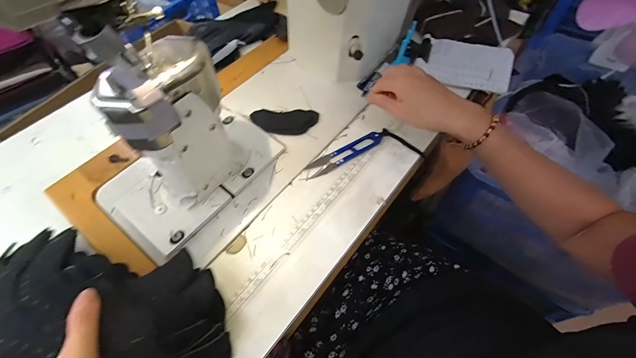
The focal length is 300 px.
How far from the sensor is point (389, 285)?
0.52 m

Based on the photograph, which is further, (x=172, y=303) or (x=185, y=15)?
(x=185, y=15)

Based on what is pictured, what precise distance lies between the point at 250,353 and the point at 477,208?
59.3 centimetres

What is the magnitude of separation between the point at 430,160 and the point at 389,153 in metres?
0.16

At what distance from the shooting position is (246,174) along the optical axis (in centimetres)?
39.6

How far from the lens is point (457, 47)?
21.66 inches

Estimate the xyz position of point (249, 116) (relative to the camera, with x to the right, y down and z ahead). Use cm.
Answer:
(-10.3, -9.3, 45.5)

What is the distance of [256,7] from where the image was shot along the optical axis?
684mm

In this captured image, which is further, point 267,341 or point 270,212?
point 270,212

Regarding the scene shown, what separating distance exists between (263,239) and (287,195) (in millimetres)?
67

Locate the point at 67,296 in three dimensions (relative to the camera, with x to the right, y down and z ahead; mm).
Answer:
(-215, 101, 261)

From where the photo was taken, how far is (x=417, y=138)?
0.46 m

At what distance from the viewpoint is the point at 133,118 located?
242 millimetres

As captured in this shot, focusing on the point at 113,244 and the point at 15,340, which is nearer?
the point at 15,340

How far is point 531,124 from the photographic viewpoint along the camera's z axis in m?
0.86

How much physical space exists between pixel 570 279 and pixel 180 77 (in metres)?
0.83

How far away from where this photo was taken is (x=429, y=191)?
620 millimetres

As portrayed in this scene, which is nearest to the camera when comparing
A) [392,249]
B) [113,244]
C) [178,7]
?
[113,244]

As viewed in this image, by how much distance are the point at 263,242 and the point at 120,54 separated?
0.23 m

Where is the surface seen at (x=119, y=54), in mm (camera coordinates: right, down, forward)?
(-142, -88, 216)

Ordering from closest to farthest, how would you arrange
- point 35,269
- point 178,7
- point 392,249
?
point 35,269, point 392,249, point 178,7

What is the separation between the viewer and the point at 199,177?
0.34 m

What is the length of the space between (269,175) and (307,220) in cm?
8.3
